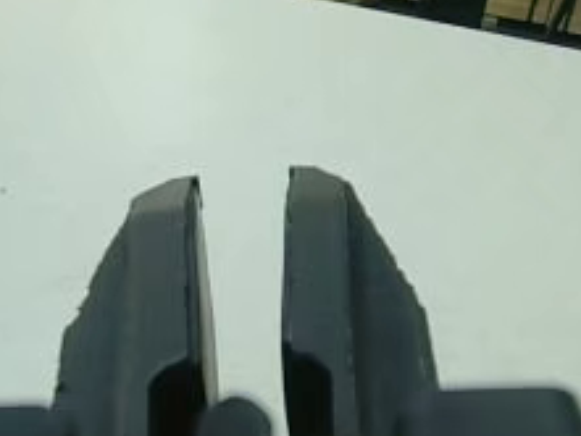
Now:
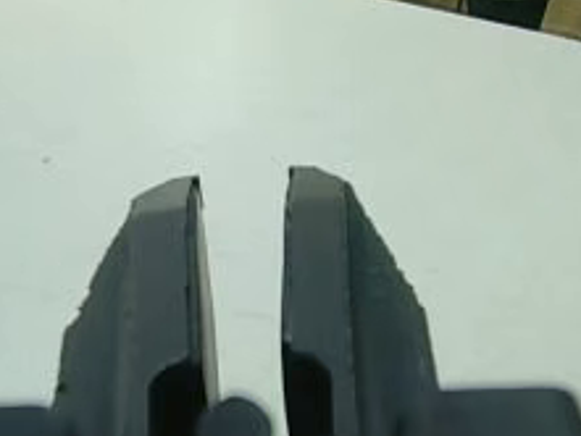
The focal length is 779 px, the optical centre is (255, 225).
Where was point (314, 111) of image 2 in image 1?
[261, 123]
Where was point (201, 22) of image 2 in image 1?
[148, 33]
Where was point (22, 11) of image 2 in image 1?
out of view
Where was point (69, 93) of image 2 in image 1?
[22, 116]
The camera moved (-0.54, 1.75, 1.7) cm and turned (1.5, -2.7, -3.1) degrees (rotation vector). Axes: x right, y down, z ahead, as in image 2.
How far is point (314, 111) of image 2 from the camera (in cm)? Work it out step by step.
In image 1: (261, 123)
Lens distortion: small
Without the rotation = (261, 123) rotated by (-1.5, 2.7, 3.1) degrees = (303, 145)
Disparity in y = 145 − 111 = 34 px
Pixels from centre = 145 − 225 = -80 px
Depth = (focal length × move down − pixels from centre × move ahead) ÷ disparity = (779 × 1.75 − (-80) × 1.7) ÷ 34 = (1363.25 − (-136)) ÷ 34 = 1499.25 ÷ 34 = 44.1 cm
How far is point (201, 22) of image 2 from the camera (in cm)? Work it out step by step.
In image 1: (148, 33)
Lens distortion: small
Without the rotation = (148, 33) rotated by (-1.5, 2.7, 3.1) degrees = (196, 51)
Disparity in y = 51 − 22 = 29 px
Pixels from centre = 51 − 225 = -174 px
Depth = (focal length × move down − pixels from centre × move ahead) ÷ disparity = (779 × 1.75 − (-174) × 1.7) ÷ 29 = (1363.25 − (-295.8)) ÷ 29 = 1659.05 ÷ 29 = 57.2 cm
